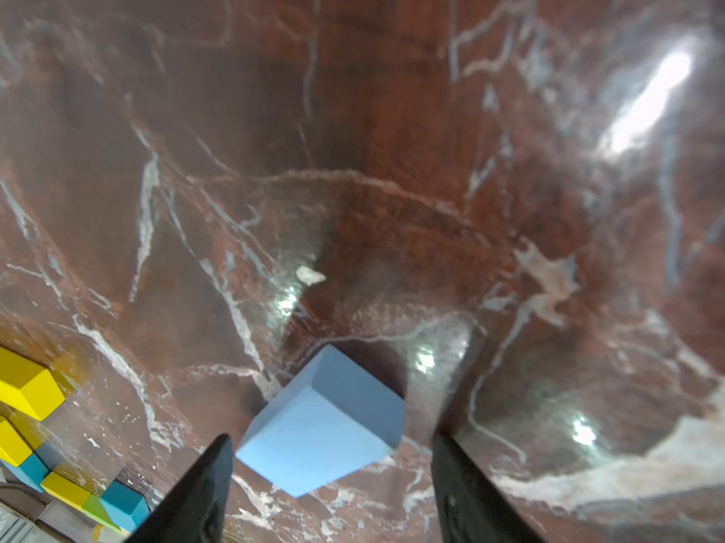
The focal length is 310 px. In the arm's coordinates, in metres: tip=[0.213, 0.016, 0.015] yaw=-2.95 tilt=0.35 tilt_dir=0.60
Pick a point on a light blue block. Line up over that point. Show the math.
Light blue block: pixel (330, 425)
Going straight down, the gripper lands at: (332, 447)
Error right in the image ~ 0.000 m
Error up in the image ~ 0.017 m
Image right, in the arm's axes = (cos(yaw), sin(yaw)) = (cos(-2.95), sin(-2.95)) = (-0.982, -0.190)
Image up, in the arm's axes = (-sin(yaw), cos(yaw)) = (0.190, -0.982)
Move = error right * image right + error up * image up = 0.000 * (-0.982, -0.190) + 0.017 * (0.190, -0.982) = (0.003, -0.017) m
Target = tip + move = (0.213, 0.016) + (0.003, -0.017) = (0.216, -0.001) m
Length of the move = sqrt(0.003**2 + (-0.017)**2) = 0.017 m
Lined up before moving (within 0.02 m)? 0.017 < 0.02, so yes
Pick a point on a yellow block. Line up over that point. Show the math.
Yellow block: pixel (7, 376)
Going straight down, the gripper lands at: (332, 447)
Error right in the image ~ -0.181 m
Error up in the image ~ -0.038 m, ignoring height (the point only appears above the landing spot because of the viewpoint)
Image right, in the arm's axes = (cos(yaw), sin(yaw)) = (cos(-2.95), sin(-2.95)) = (-0.982, -0.190)
Image up, in the arm's axes = (-sin(yaw), cos(yaw)) = (0.190, -0.982)
Move = error right * image right + error up * image up = -0.181 * (-0.982, -0.190) + (-0.038) * (0.190, -0.982) = (0.171, 0.072) m
Target = tip + move = (0.213, 0.016) + (0.171, 0.072) = (0.384, 0.088) m
Length of the move = sqrt(0.171**2 + 0.072**2) = 0.186 m
Lined up before moving (within 0.02 m)? 0.186 >= 0.02, so no
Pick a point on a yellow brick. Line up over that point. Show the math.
Yellow brick: pixel (58, 485)
Going straight down, the gripper lands at: (332, 447)
Error right in the image ~ -0.297 m
Error up in the image ~ -0.249 m
Image right, in the arm's axes = (cos(yaw), sin(yaw)) = (cos(-2.95), sin(-2.95)) = (-0.982, -0.190)
Image up, in the arm's axes = (-sin(yaw), cos(yaw)) = (0.190, -0.982)
Move = error right * image right + error up * image up = -0.297 * (-0.982, -0.190) + (-0.249) * (0.190, -0.982) = (0.244, 0.301) m
Target = tip + move = (0.213, 0.016) + (0.244, 0.301) = (0.457, 0.317) m
Length of the move = sqrt(0.244**2 + 0.301**2) = 0.387 m
Lined up before moving (within 0.02 m)? 0.387 >= 0.02, so no
